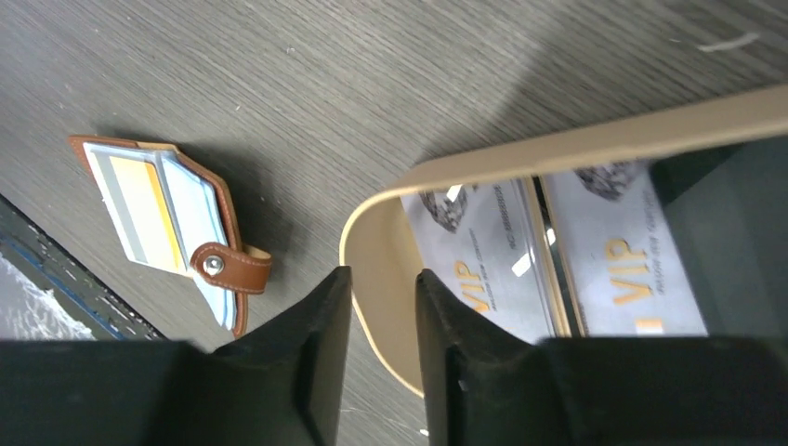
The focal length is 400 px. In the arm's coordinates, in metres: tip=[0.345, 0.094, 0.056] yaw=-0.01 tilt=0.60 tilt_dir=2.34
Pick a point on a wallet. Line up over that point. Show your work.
Wallet: pixel (168, 202)
Going straight down, the gripper lands at: (414, 239)
Gap right in the image ≈ -0.171 m
Gap up in the image ≈ -0.016 m (measured parallel to the ground, though from here the point appears above the landing spot)
Image right, in the arm's axes = (cos(yaw), sin(yaw)) = (cos(-0.01), sin(-0.01)) = (1.000, -0.010)
Image up, in the arm's axes = (-sin(yaw), cos(yaw)) = (0.010, 1.000)
Move = gap right × image right + gap up × image up = -0.171 × (1.000, -0.010) + (-0.016) × (0.010, 1.000) = (-0.171, -0.014) m
Target = tip + move = (0.345, 0.094) + (-0.171, -0.014) = (0.174, 0.080) m
Distance to move = √((-0.171)² + (-0.014)²) = 0.172 m
Lined up before moving (within 0.02 m)? 0.172 ≥ 0.02, so no
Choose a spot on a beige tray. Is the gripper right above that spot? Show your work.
Beige tray: pixel (740, 118)
Going straight down, the gripper lands at: (414, 239)
Gap right in the image ≈ 0.090 m
Gap up in the image ≈ 0.064 m
Image right, in the arm's axes = (cos(yaw), sin(yaw)) = (cos(-0.01), sin(-0.01)) = (1.000, -0.010)
Image up, in the arm's axes = (-sin(yaw), cos(yaw)) = (0.010, 1.000)
Move = gap right × image right + gap up × image up = 0.090 × (1.000, -0.010) + 0.064 × (0.010, 1.000) = (0.091, 0.063) m
Target = tip + move = (0.345, 0.094) + (0.091, 0.063) = (0.436, 0.157) m
Distance to move = √(0.091² + 0.063²) = 0.111 m
Lined up (within 0.02 m)? 0.111 ≥ 0.02, so no
